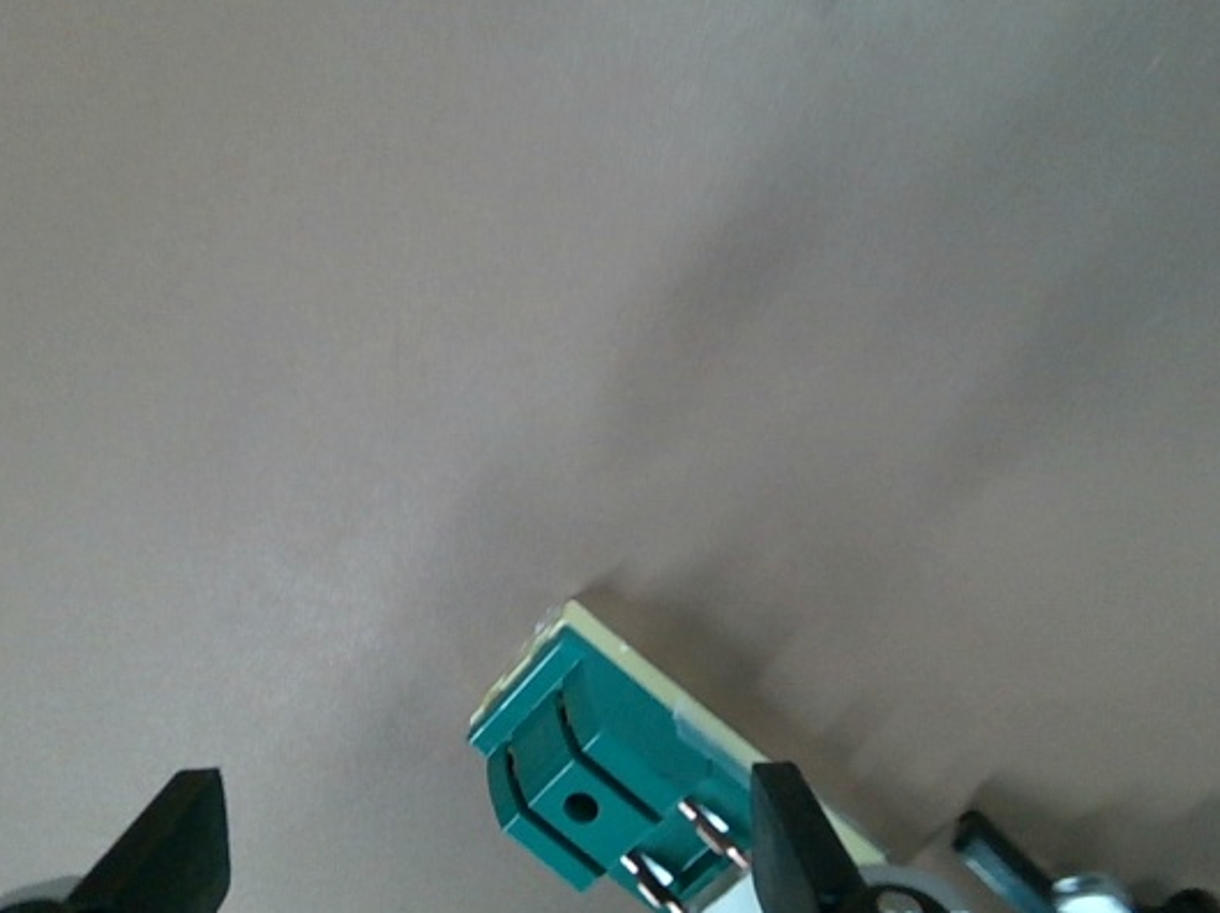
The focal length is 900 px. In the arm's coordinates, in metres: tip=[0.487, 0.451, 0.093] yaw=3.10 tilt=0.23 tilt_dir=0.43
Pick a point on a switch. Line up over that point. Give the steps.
Switch: at (580, 764)
Going straight down, the gripper lands at: (573, 603)
Error right in the picture ≈ 0.008 m
Error up in the picture ≈ -0.026 m
Picture right, in the arm's axes = (cos(yaw), sin(yaw)) = (cos(3.10), sin(3.10)) = (-0.999, 0.042)
Picture up, in the arm's axes = (-sin(yaw), cos(yaw)) = (-0.042, -0.999)
Move = error right × picture right + error up × picture up = 0.008 × (-0.999, 0.042) + (-0.026) × (-0.042, -0.999) = (-0.007, 0.026) m
Target = tip + move = (0.487, 0.451) + (-0.007, 0.026) = (0.480, 0.477) m
Distance to move = √((-0.007)² + 0.026²) = 0.027 m
Lined up before the move (within 0.02 m)? 0.027 ≥ 0.02, so no
